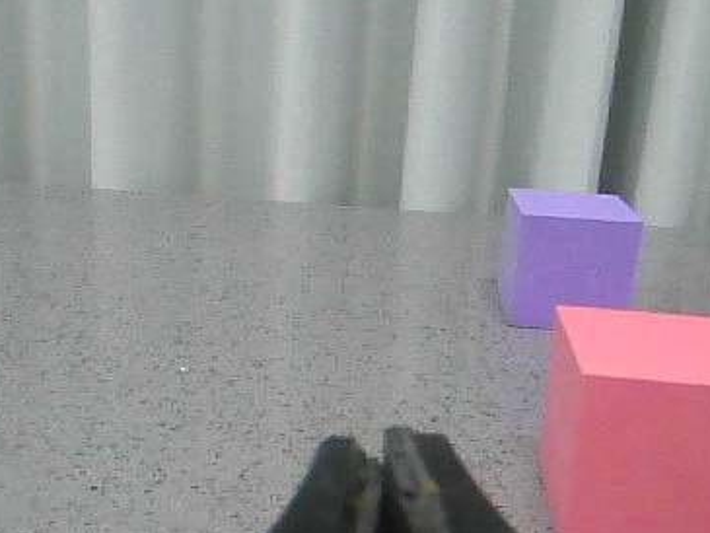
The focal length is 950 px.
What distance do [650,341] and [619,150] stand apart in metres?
0.444

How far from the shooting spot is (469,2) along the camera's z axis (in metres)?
0.681

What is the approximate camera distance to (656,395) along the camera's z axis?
27.9 centimetres

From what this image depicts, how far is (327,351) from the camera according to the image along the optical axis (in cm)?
44.1

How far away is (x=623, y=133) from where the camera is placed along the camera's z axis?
2.356 ft

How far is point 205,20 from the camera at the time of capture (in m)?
0.711

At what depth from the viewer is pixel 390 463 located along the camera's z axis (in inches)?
4.47

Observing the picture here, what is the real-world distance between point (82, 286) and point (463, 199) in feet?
1.044

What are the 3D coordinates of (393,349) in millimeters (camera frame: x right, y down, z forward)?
(18, 39, 448)

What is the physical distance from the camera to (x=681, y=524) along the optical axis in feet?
0.954

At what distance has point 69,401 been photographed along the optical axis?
376 millimetres

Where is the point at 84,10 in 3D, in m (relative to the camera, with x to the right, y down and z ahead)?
(-0.193, -0.182, 0.693)

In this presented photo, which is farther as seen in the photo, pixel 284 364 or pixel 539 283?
pixel 539 283

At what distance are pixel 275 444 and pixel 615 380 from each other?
133mm

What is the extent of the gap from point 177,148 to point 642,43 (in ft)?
1.158

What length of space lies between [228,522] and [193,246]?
31.0 cm

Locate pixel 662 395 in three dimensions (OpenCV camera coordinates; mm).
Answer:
(90, 38, 279)

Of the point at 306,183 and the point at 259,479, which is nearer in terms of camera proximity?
the point at 259,479

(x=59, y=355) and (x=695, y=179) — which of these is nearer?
(x=59, y=355)

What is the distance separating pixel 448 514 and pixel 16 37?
70.1 cm

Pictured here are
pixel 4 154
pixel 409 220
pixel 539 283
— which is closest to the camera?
pixel 539 283

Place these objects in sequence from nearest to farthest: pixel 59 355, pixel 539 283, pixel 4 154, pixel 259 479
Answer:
1. pixel 259 479
2. pixel 59 355
3. pixel 539 283
4. pixel 4 154

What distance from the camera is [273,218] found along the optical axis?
2.176 ft
